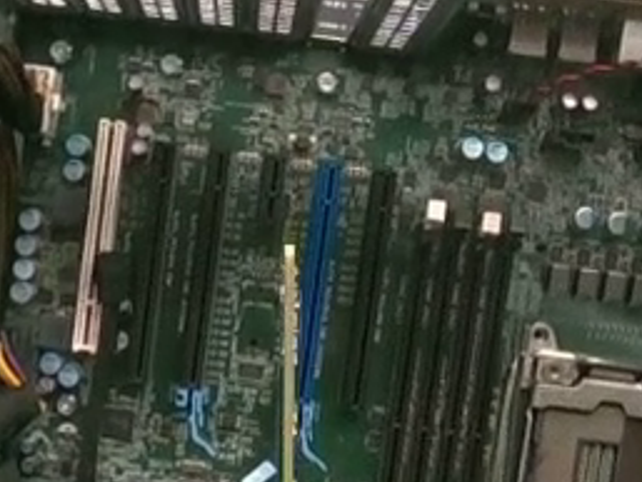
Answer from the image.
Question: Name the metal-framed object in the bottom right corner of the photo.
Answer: CPU socket

Question: Estimate the camera's range to the point at (368, 265). Report lengths in centimetres.
Answer: About 37.1 cm

Question: How far is the point at (520, 136) to the CPU socket at (595, 460) (centimetres)?
Answer: About 12.6 cm

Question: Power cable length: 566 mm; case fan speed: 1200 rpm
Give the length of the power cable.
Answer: 566 mm

Question: Estimate the camera's range to the CPU socket at (595, 460). Report lengths in centimetres.
Answer: About 37.9 cm

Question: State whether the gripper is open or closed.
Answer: It can't be told from this photo, as no gripper fingers are clearly visible.

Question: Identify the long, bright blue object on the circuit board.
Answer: It is an expansion card slot.

